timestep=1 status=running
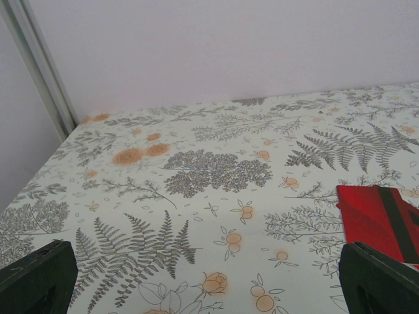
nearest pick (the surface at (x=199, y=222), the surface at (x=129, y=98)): surface at (x=199, y=222)
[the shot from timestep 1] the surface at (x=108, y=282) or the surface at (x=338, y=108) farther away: surface at (x=338, y=108)
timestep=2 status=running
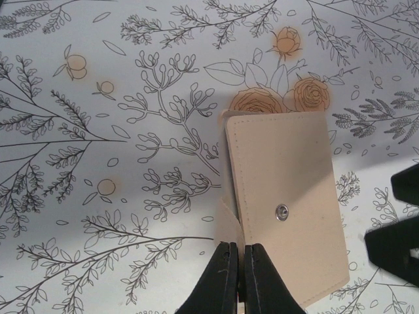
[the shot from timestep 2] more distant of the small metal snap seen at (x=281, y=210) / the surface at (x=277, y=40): surface at (x=277, y=40)
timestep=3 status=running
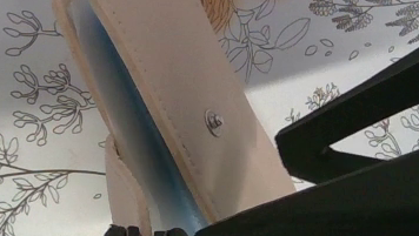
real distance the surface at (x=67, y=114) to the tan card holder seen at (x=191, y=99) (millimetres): 59
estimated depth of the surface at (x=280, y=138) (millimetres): 166
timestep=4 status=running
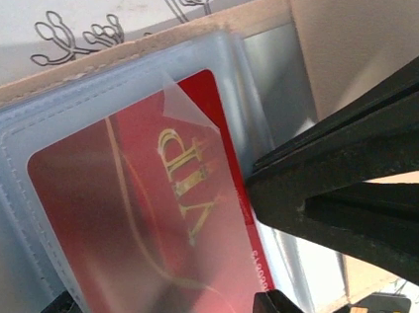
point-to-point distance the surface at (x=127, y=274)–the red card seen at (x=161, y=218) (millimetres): 15
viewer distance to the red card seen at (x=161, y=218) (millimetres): 101
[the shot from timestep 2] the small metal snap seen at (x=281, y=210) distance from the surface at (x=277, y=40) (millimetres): 111
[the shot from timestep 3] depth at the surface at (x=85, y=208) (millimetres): 190
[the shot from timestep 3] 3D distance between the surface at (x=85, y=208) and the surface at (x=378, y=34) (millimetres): 150
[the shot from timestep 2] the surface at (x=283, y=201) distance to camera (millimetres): 146
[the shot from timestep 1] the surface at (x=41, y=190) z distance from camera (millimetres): 337
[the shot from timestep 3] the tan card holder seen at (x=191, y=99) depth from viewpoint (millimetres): 154
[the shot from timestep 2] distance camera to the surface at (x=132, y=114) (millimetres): 163
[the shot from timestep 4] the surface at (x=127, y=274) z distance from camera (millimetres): 98
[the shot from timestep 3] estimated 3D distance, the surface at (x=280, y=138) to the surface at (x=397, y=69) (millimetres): 41
